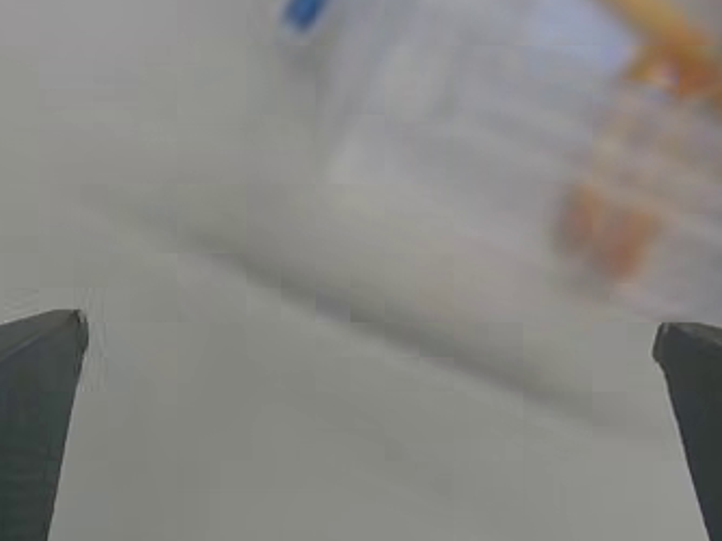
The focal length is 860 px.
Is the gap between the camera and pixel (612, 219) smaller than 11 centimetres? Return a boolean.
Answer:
false
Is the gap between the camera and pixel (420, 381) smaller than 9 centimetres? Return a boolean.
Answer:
false
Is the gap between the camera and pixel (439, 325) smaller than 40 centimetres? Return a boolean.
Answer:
true
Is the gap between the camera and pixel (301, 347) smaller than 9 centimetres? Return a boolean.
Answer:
false
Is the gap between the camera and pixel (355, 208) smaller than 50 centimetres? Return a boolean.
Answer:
true
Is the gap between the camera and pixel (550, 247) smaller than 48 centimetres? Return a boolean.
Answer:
true
